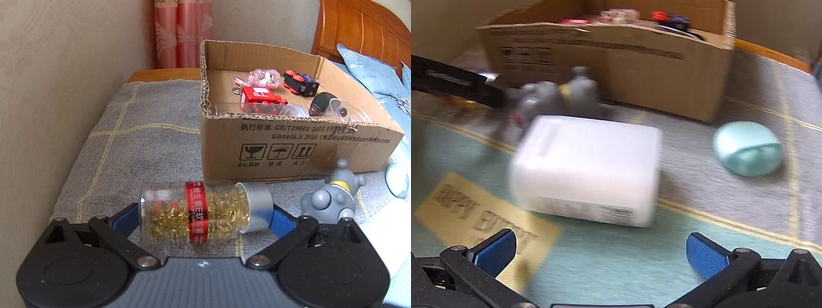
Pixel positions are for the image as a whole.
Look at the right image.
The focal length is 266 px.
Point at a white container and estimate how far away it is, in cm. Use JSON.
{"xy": [586, 170], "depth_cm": 12.9}
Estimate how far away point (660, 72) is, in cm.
20.2
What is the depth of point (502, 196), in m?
0.184
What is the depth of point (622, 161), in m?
0.129
